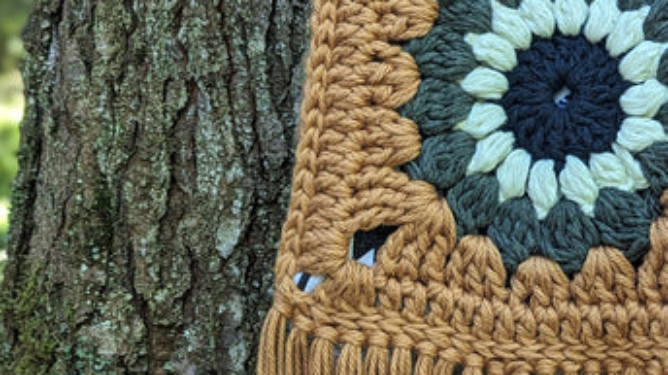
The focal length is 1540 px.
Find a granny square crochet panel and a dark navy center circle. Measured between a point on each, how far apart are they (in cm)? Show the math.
Granny square crochet panel: at (562, 96), depth ≈ 50.5 cm
Dark navy center circle: at (564, 98), depth ≈ 50.4 cm
Offset in the image plane ≈ 0.1 cm
Depth offset = 50.5 − 50.4 = 0.1 cm
Straight-line distance = √(offset in the image plane² + depth offset²) = √(0.1² + 0.1²) = 0.1 cm
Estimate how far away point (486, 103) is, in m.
0.500
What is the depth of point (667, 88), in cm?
49.5
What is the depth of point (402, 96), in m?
0.492
